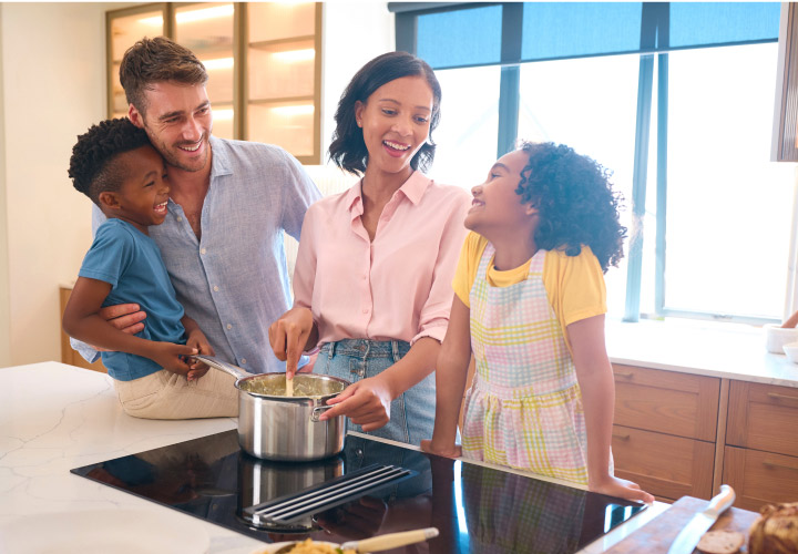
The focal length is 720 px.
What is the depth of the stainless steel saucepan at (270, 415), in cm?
112.1
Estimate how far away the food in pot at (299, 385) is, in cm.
129.0
